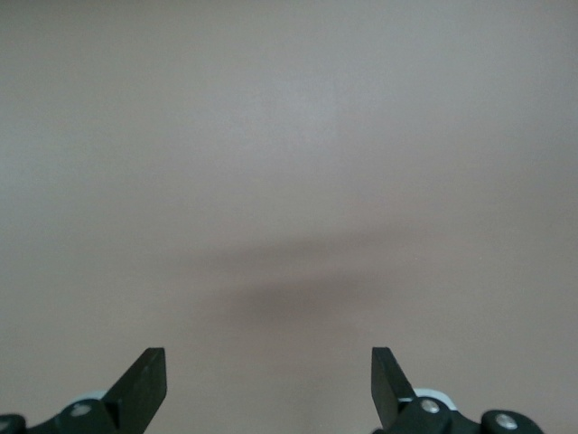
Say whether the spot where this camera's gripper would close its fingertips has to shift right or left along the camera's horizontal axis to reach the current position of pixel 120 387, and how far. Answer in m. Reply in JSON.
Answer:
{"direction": "left", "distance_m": 0.048}

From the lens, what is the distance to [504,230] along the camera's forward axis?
53.6cm

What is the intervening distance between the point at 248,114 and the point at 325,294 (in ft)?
0.982

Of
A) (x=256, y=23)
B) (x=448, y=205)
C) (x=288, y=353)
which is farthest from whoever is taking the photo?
(x=288, y=353)

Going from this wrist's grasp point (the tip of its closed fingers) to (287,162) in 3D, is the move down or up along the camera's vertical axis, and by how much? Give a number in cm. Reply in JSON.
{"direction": "up", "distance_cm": 15.0}

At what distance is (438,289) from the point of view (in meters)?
0.551

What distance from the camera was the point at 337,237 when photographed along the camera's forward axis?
541mm

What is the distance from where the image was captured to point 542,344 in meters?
0.563

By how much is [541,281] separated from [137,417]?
0.619 meters

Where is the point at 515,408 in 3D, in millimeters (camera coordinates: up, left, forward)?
(-312, -373, 579)

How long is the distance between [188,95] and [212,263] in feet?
0.838

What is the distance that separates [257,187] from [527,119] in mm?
413

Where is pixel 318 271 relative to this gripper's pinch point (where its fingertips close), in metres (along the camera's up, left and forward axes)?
(-0.017, -0.052, 0.385)

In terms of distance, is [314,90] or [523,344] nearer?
[314,90]

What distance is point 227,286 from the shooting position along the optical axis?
55.4 cm

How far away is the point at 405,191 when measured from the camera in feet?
1.738

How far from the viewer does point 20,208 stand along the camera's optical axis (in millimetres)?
540

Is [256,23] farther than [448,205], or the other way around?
[448,205]

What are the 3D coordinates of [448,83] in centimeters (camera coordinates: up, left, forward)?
(20.0, -22.8, 50.6)

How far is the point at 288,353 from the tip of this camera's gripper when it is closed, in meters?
0.434

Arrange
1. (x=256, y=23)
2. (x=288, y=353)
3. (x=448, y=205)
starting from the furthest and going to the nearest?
(x=288, y=353)
(x=448, y=205)
(x=256, y=23)

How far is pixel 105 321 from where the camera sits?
0.565 meters

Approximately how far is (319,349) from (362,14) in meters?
0.511

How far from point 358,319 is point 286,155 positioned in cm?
28.2

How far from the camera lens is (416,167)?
0.524 metres

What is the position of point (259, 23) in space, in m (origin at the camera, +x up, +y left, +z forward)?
(0.283, 0.046, 0.497)

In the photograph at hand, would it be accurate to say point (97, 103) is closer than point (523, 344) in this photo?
Yes
